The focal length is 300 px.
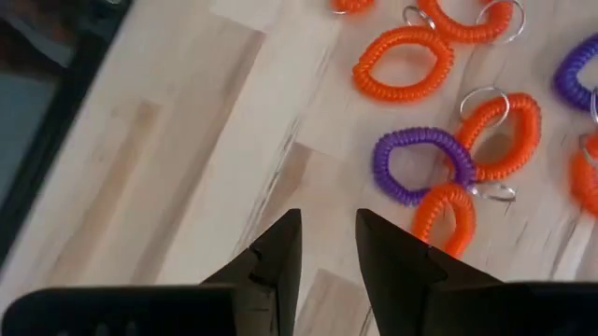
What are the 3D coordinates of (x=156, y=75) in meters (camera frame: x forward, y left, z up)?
(0.197, 0.097, 0.061)

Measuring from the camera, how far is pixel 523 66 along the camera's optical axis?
0.592 feet

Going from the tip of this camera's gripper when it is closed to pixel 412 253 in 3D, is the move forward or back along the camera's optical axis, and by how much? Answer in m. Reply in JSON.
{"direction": "back", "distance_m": 0.039}

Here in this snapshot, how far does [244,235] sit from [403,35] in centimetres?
15.0

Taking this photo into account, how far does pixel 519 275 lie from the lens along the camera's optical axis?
17.2cm

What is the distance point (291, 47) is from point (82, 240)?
0.597 ft

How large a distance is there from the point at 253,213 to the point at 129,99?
0.366 ft

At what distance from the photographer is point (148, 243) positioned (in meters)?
0.19

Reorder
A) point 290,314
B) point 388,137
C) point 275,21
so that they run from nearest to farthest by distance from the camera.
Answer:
point 290,314 < point 388,137 < point 275,21

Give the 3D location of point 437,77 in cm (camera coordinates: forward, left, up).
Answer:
(17.5, -7.7, 5.3)

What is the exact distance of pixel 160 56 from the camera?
0.649 ft

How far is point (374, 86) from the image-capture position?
179 mm

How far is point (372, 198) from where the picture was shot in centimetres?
18.1

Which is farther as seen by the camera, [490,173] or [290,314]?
[490,173]

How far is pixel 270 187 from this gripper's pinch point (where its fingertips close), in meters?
0.08

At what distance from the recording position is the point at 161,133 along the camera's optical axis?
194mm

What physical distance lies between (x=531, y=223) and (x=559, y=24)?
12.1 cm

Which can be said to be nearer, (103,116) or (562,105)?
(562,105)

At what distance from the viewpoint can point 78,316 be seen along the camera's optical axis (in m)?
0.03

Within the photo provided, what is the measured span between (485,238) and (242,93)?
170mm

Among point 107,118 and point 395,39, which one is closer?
point 395,39

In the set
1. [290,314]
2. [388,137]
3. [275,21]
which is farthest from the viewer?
[275,21]

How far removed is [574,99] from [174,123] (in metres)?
0.24

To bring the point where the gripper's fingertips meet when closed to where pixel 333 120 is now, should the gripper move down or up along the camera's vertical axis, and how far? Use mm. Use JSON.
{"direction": "up", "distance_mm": 48}

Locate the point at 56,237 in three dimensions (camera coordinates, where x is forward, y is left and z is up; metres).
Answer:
(0.194, 0.160, -0.045)

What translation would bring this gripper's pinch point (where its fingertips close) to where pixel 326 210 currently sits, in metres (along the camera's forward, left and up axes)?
(0.073, -0.003, -0.007)

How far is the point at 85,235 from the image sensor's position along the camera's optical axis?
192 millimetres
